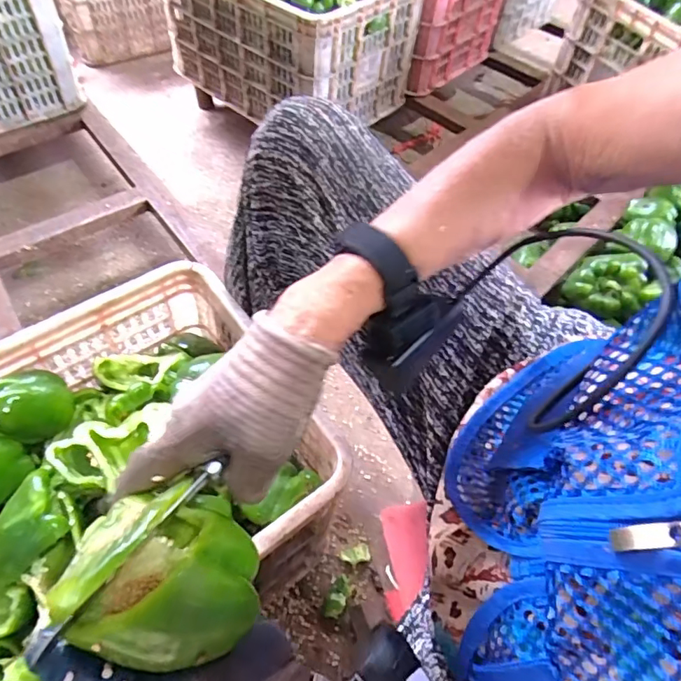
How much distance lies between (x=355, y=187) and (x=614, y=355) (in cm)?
23.3

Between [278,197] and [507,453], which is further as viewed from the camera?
[278,197]

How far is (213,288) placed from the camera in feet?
2.091

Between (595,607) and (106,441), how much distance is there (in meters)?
0.442

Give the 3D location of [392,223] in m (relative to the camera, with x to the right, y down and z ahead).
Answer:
(0.031, -0.073, 0.314)

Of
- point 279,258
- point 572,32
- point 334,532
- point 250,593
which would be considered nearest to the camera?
point 250,593

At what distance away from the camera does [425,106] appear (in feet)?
4.020

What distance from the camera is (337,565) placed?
0.733 metres

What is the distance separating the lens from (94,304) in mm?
595

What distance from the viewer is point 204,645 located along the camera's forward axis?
0.251m

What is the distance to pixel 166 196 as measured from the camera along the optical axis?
94.1 centimetres

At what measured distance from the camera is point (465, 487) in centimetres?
33.9

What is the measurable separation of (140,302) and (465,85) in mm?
1317

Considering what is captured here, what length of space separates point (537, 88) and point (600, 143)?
1.220 m

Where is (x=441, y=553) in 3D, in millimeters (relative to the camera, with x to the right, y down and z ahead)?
(61, 129, 331)

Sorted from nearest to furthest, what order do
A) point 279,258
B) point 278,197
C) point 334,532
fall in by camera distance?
1. point 278,197
2. point 279,258
3. point 334,532

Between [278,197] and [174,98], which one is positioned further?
[174,98]

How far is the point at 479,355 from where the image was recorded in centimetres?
40.6

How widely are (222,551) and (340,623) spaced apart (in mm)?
491

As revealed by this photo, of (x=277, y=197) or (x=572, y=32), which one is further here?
(x=572, y=32)

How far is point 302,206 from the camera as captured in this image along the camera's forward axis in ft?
1.389

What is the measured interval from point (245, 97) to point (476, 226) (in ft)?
3.068

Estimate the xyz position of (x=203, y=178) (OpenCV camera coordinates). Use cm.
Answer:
(-32.3, -38.2, 116.3)
